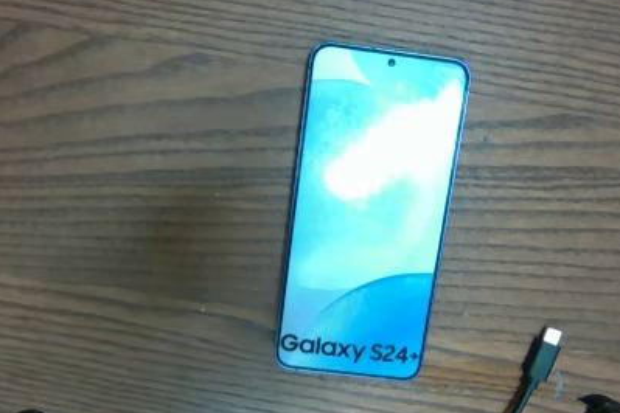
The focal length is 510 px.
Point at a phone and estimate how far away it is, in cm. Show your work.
Position in the image: (386, 95)
Opposite edges: (346, 373), (392, 50)
Size in pixels = √((392 - 346)² + (373 - 50)²) = 326 px
Physical size ≈ 15.7 cm
Distance = focal length · physical size / size in pixels = 510 · 15.7 / 326 = 24.6 cm
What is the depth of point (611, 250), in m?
0.259
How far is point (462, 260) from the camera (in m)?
0.257
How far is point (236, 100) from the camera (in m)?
0.241
